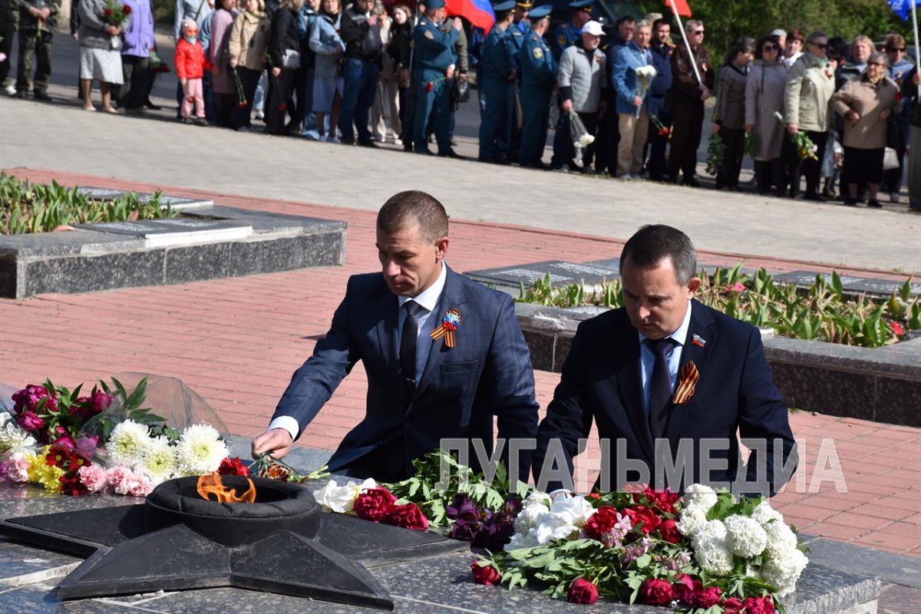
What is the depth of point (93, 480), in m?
7.862
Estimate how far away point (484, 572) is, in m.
6.748
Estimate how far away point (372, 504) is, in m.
7.602
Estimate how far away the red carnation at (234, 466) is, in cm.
754.5
